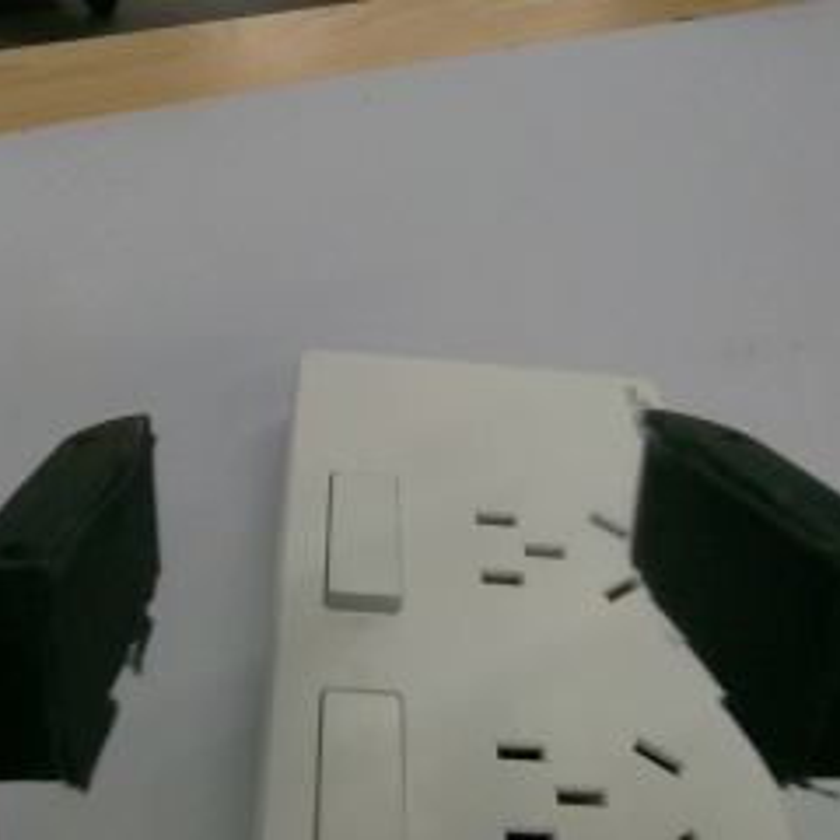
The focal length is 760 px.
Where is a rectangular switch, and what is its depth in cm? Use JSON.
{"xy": [362, 551], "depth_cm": 14.2}
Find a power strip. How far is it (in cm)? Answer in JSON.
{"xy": [498, 698], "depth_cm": 12.8}
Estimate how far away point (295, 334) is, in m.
0.210
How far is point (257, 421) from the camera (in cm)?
19.1
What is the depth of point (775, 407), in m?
0.208
